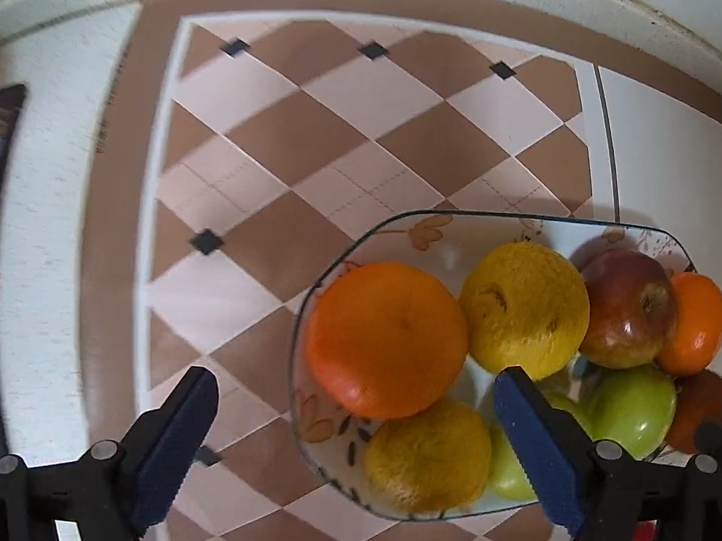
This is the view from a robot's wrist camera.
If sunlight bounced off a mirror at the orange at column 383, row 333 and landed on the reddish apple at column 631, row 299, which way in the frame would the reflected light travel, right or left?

right

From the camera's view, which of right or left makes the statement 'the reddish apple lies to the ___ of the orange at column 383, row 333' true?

right

